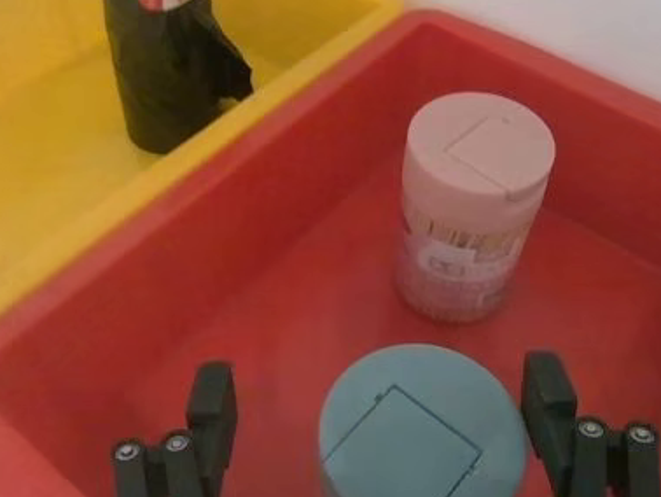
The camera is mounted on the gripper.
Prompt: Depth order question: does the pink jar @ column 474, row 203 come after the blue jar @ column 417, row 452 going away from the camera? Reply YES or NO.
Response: YES

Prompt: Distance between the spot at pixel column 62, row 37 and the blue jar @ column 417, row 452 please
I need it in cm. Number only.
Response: 30.4

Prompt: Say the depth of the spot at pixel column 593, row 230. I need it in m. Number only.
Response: 0.301

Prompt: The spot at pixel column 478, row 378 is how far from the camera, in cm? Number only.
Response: 17.1

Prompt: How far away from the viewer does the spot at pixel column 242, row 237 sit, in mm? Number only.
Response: 261

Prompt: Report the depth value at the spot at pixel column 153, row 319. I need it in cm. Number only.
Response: 24.2

